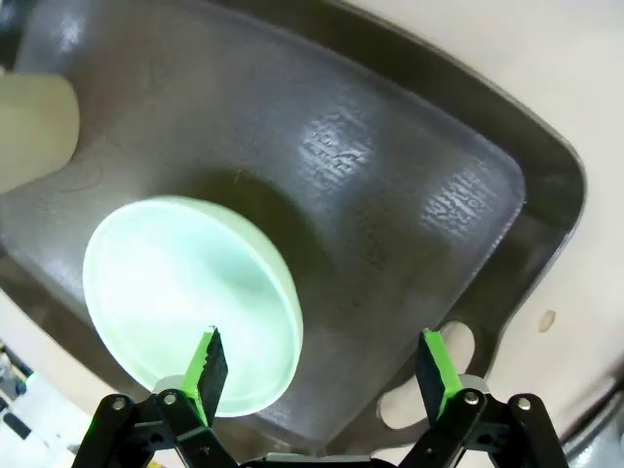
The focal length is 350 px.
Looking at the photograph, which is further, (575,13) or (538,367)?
(538,367)

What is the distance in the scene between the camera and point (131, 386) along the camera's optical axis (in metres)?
0.236

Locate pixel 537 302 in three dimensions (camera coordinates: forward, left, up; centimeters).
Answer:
(17.3, -12.8, -3.5)

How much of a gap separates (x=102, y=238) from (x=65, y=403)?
498 mm

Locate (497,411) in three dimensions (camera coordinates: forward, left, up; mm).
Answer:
(88, -56, -51)

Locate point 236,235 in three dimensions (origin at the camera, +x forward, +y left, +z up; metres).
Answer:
(0.127, 0.028, 0.002)

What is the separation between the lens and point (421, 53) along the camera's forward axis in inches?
4.78

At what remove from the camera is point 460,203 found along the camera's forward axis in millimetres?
161

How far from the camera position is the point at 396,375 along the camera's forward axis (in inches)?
7.99

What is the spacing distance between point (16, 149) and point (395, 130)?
19.9 centimetres

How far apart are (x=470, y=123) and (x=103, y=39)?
0.208 meters

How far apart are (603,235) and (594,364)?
0.097 meters

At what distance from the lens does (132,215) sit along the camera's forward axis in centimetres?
13.8

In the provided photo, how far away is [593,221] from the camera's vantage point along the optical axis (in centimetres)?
15.0

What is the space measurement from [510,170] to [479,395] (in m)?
0.109

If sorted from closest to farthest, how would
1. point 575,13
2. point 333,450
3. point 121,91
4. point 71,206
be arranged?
point 575,13
point 121,91
point 71,206
point 333,450

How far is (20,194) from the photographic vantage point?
218 millimetres

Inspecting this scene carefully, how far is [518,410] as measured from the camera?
83 mm

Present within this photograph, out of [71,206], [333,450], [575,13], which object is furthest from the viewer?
[333,450]

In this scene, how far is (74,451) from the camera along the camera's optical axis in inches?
16.33

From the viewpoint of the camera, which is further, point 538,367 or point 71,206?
point 71,206

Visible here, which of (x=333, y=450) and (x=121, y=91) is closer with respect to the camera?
(x=121, y=91)

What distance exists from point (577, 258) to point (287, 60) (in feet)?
0.607
